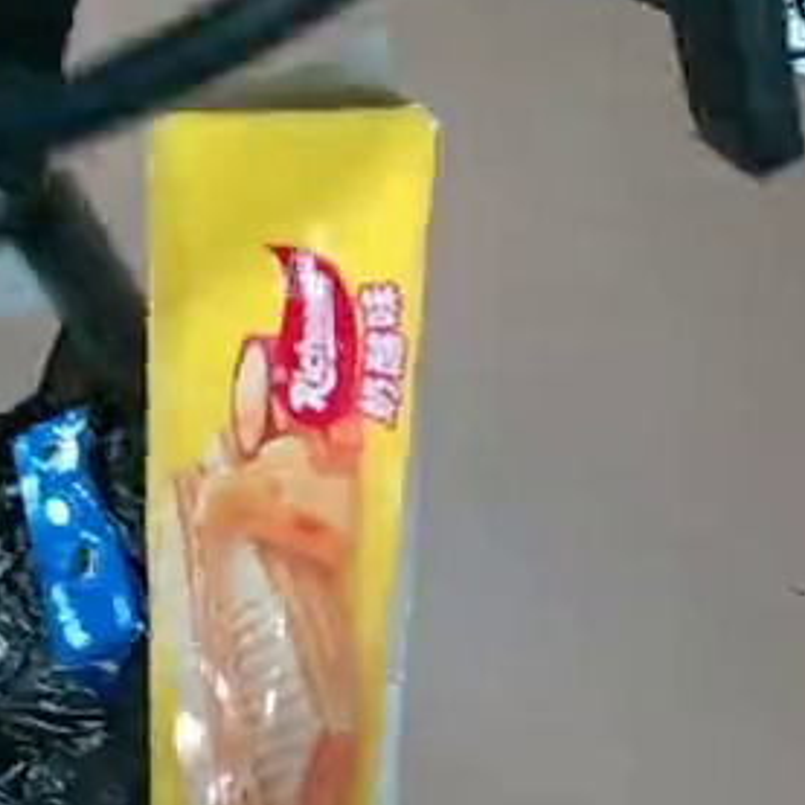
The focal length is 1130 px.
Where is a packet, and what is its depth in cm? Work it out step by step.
Position in the image: (292, 213)
Edges: (152, 674), (385, 674)
Apparent span = 385 - 152 = 233 px
Real span ≈ 2.3 cm
Distance = focal length * real span / apparent span = 1130 * 2.3 / 233 = 11.2 cm
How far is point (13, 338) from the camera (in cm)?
85.7
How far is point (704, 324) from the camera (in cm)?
68.3
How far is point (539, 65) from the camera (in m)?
0.827
